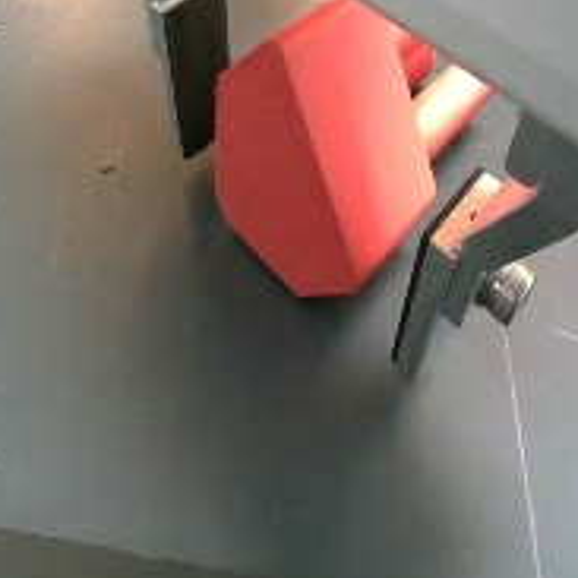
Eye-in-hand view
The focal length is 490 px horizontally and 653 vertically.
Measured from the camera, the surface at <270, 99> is 123 millimetres away.
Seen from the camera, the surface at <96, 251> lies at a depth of 156 millimetres.
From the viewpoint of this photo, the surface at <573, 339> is 156 millimetres away.
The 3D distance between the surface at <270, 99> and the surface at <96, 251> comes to 70 millimetres.
